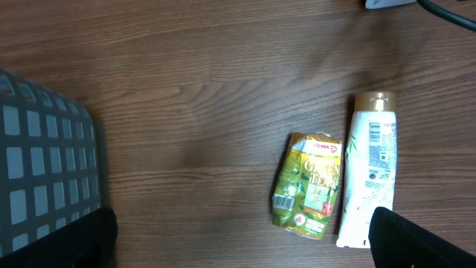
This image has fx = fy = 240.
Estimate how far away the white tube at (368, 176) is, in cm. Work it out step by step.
Physical span ~ 20.4 cm
Endpoints: (362, 247), (377, 92)
Apparent span = sqrt((377 - 362)**2 + (247 - 92)**2) = 156 px
Distance = focal length * physical span / apparent span = 240 * 20.4 / 156 = 31.4 cm
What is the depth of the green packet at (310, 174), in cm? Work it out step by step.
Physical span ~ 12.8 cm
Endpoints: (294, 231), (323, 134)
Apparent span = sqrt((323 - 294)**2 + (231 - 134)**2) = 101 px
Distance = focal length * physical span / apparent span = 240 * 12.8 / 101 = 30.4 cm
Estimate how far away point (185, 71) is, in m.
0.367
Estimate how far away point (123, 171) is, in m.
0.364
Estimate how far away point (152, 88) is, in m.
0.368
